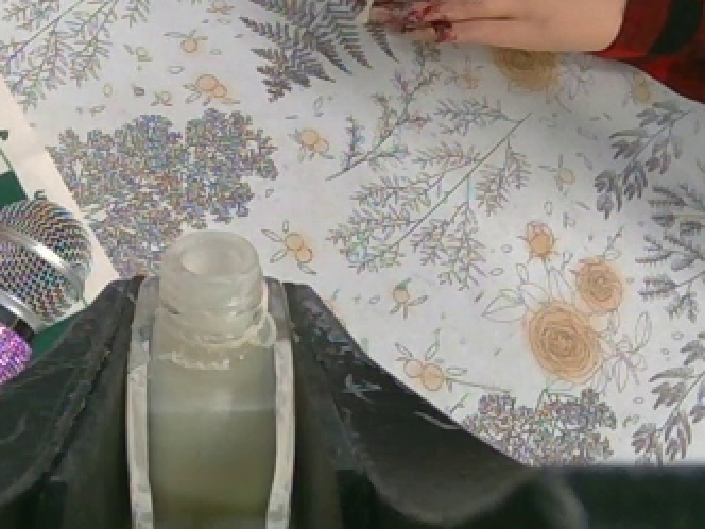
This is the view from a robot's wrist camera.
Measured from the camera, point (650, 188) sits behind point (209, 226) by 4.3 in.
Taking depth into account, point (219, 1) and point (115, 498) are 16.7 in apart.
Point (115, 498) sits 4.0 in from the camera.
The depth at point (695, 347) is 20.1 in.
The range from the camera to point (219, 1) is 19.2 in.
Between point (251, 347) and point (695, 347), the distance is 17.3 in.
